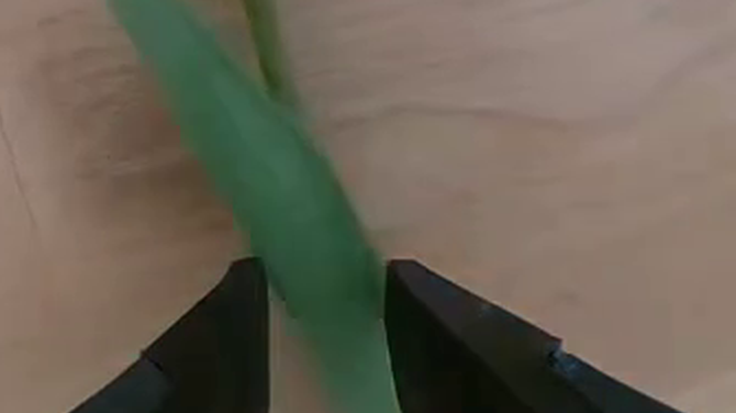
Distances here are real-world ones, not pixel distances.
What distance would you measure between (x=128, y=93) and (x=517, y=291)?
0.077 meters

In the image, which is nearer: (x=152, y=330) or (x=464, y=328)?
(x=464, y=328)

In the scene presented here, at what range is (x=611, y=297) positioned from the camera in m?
0.140

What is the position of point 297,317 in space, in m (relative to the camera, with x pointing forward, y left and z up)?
(0.122, 0.012, -0.019)

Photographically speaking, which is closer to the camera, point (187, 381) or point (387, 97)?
point (187, 381)

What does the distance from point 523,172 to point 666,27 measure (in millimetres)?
37

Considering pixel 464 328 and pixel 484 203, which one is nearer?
pixel 464 328

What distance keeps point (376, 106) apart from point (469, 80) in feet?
0.056

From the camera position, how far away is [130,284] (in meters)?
0.114

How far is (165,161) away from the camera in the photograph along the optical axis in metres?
0.113

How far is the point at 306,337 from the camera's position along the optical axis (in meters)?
0.124

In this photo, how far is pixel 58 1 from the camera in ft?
0.344

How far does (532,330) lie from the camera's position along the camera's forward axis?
0.272 feet

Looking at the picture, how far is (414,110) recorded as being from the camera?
12.4 centimetres

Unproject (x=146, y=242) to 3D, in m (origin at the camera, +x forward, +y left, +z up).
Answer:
(0.114, 0.037, -0.006)

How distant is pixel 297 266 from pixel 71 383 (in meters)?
0.042

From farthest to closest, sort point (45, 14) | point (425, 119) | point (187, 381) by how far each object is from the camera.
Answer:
point (425, 119), point (45, 14), point (187, 381)

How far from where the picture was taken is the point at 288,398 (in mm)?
125

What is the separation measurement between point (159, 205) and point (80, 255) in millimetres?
15

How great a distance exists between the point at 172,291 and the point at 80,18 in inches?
1.85

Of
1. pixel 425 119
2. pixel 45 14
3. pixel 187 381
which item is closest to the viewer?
pixel 187 381

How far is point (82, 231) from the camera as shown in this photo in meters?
0.111

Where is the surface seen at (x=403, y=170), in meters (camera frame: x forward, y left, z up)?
(0.125, -0.006, 0.006)
